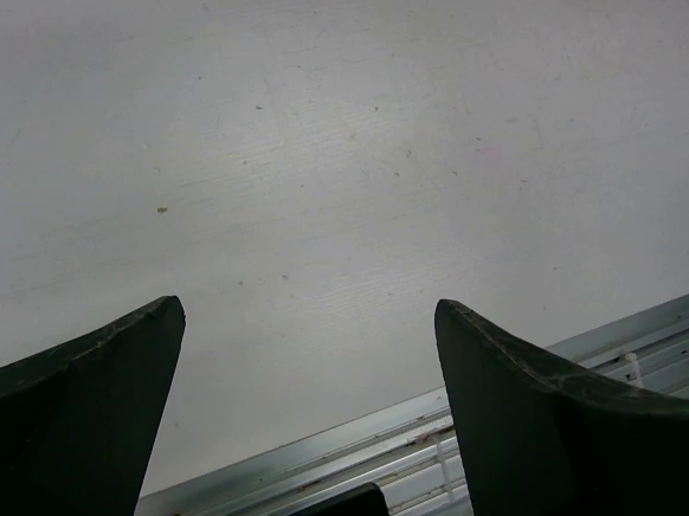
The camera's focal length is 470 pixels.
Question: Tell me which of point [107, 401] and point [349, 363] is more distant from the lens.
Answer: Point [349, 363]

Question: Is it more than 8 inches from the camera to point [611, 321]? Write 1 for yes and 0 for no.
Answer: 1

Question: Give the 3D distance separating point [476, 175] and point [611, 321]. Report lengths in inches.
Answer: 7.9 inches

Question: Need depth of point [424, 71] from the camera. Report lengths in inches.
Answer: 15.2 inches

